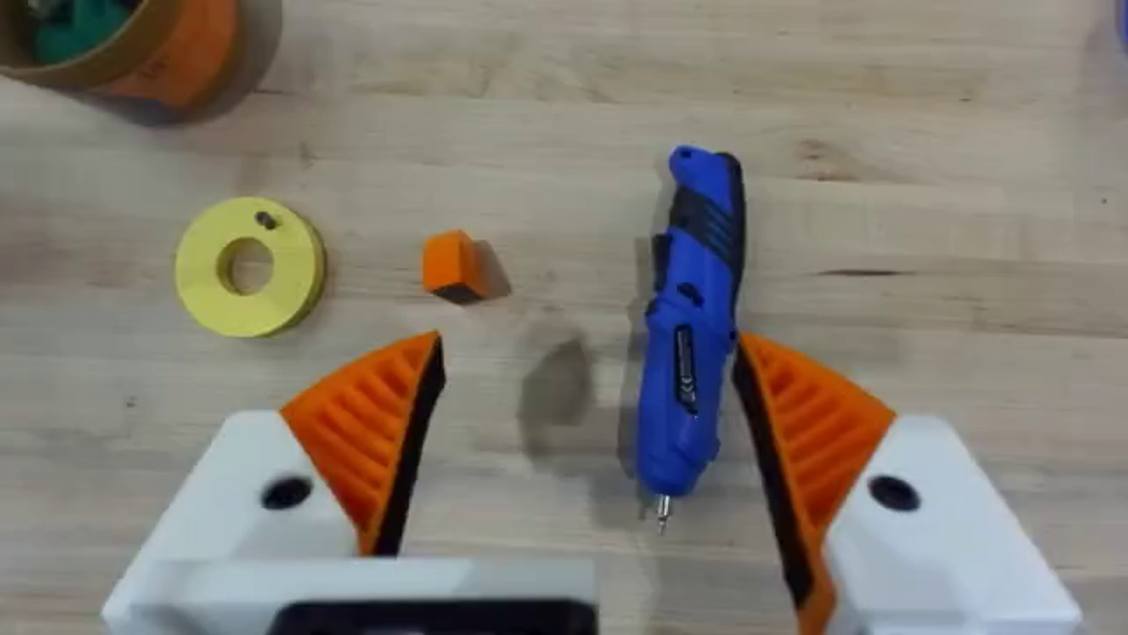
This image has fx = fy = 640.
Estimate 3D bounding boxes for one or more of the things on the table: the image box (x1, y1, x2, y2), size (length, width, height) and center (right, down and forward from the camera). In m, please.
1. orange cube: [423, 231, 488, 303]; [0.035, 0.025, 0.090]; [-0.061, -0.028, 0.379] m

